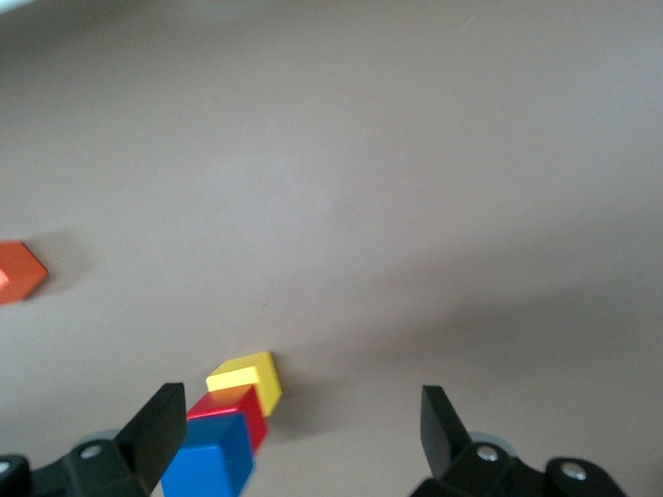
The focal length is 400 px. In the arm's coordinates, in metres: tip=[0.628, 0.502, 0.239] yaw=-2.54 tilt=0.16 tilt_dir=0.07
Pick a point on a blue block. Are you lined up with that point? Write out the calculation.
Blue block: at (212, 463)
Going straight down, the gripper lands at: (354, 301)
Offset right in the image ≈ -0.086 m
Offset up in the image ≈ -0.089 m
Image right, in the arm's axes = (cos(yaw), sin(yaw)) = (cos(-2.54), sin(-2.54)) = (-0.824, -0.566)
Image up, in the arm's axes = (-sin(yaw), cos(yaw)) = (0.566, -0.824)
Move = offset right × image right + offset up × image up = -0.086 × (-0.824, -0.566) + (-0.089) × (0.566, -0.824) = (0.020, 0.122) m
Target = tip + move = (0.628, 0.502) + (0.020, 0.122) = (0.648, 0.624) m
Distance to move = √(0.020² + 0.122²) = 0.124 m
Lined up (within 0.02 m)? 0.124 ≥ 0.02, so no
